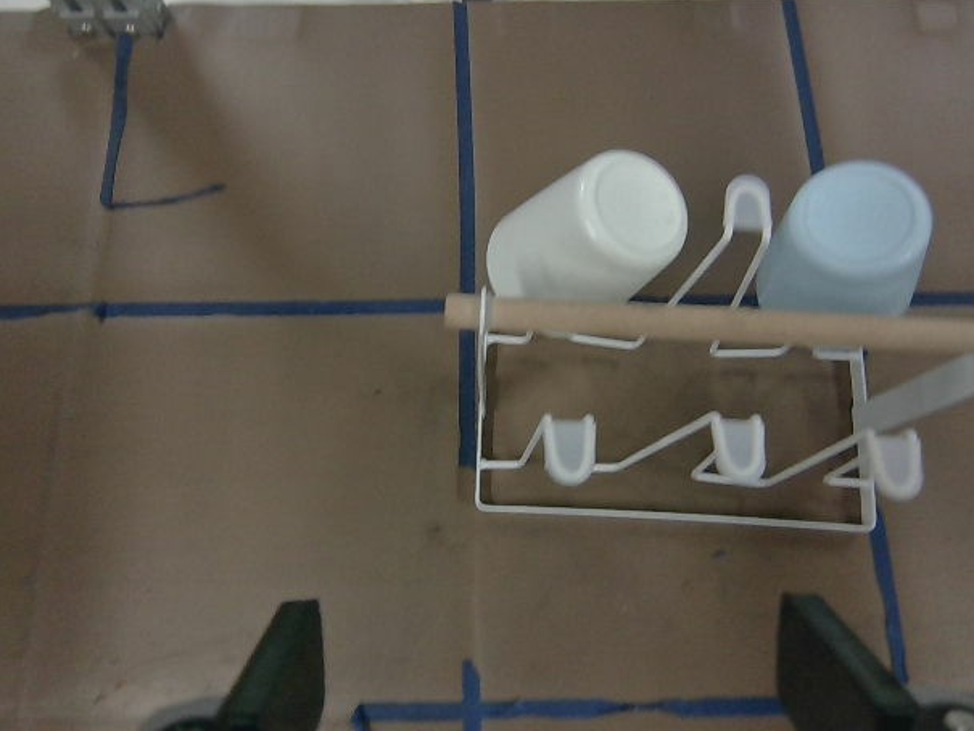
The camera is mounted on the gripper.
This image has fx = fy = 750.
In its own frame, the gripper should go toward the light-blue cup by 14.0 centimeters right and 8.5 centimeters up.
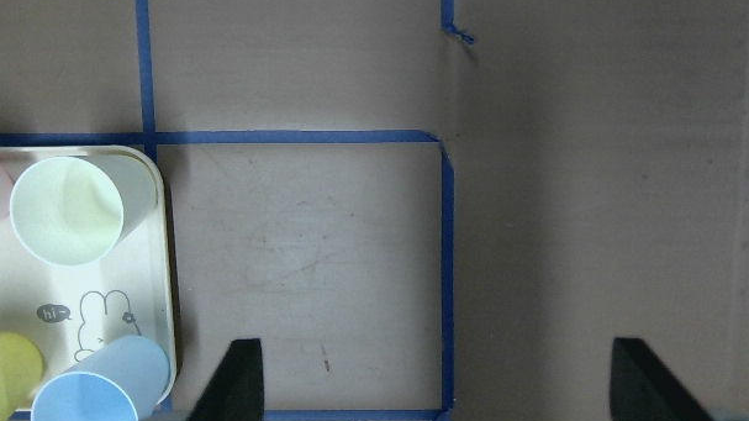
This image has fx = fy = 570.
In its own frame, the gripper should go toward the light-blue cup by 26.2 centimeters left and 16.7 centimeters down.
